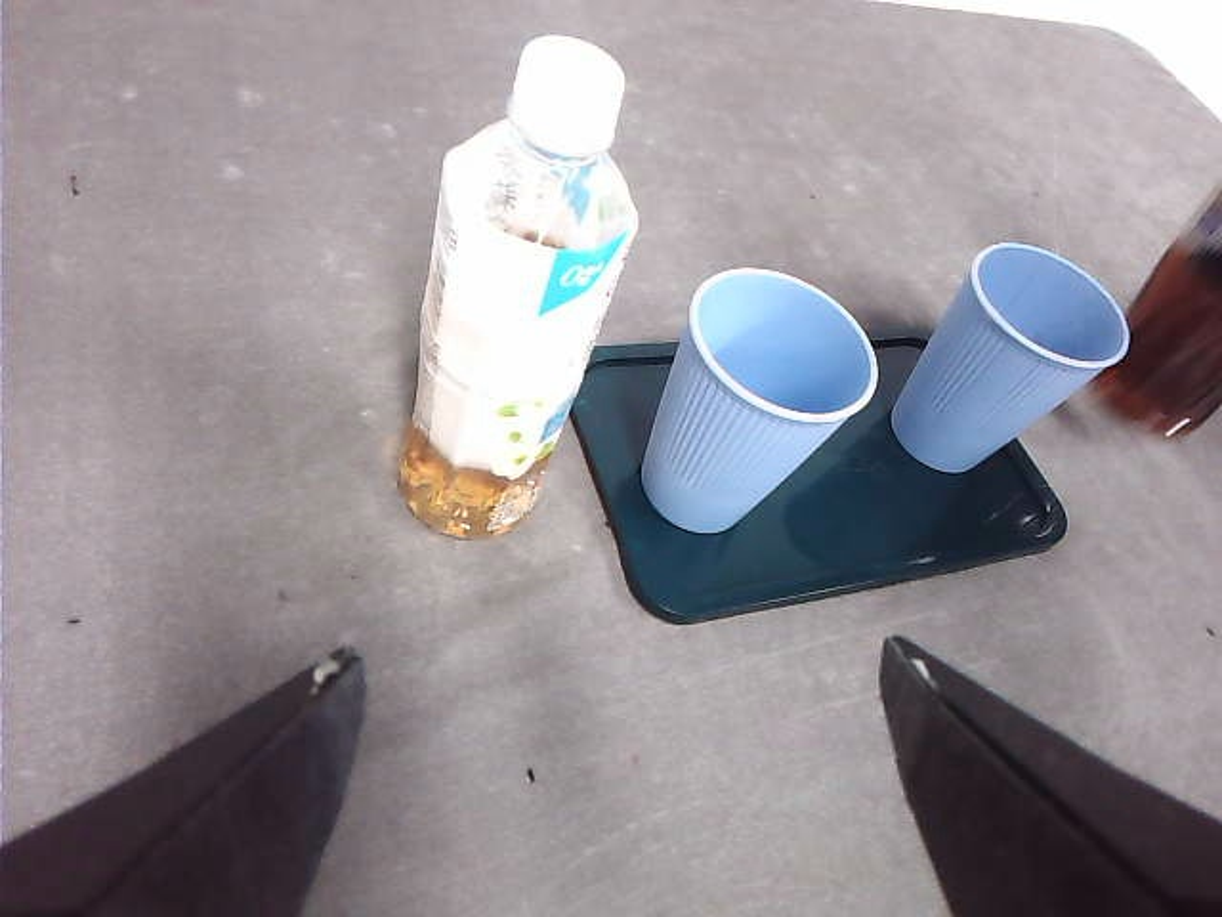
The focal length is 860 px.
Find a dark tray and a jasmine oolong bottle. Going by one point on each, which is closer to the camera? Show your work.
Dark tray: pixel (839, 526), depth ≈ 44.4 cm
Jasmine oolong bottle: pixel (514, 306), depth ≈ 26.7 cm
Comparison: 26.7 < 44.4
Closer: jasmine oolong bottle
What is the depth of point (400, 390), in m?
0.422
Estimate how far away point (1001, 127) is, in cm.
76.1
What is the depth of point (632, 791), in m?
0.343
